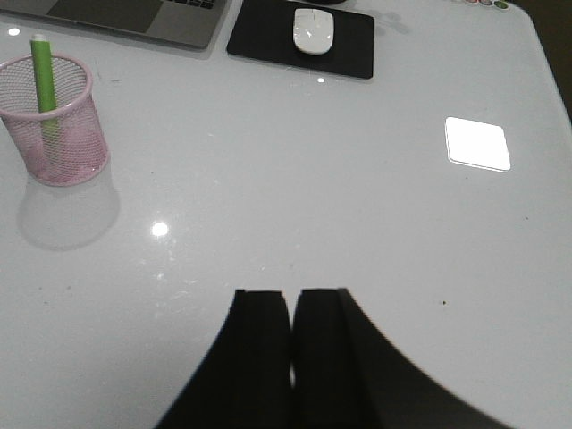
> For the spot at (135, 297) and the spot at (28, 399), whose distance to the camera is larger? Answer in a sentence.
The spot at (135, 297), it's more distant.
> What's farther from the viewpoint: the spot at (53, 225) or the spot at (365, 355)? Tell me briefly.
the spot at (53, 225)
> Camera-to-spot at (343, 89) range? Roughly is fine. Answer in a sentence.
The camera is 60 cm from the spot at (343, 89).
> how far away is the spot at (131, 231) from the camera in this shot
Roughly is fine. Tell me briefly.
About 43 cm.
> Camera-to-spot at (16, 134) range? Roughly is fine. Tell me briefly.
Around 39 cm.
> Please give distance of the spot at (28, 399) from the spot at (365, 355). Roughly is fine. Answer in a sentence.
That's roughly 35 cm.
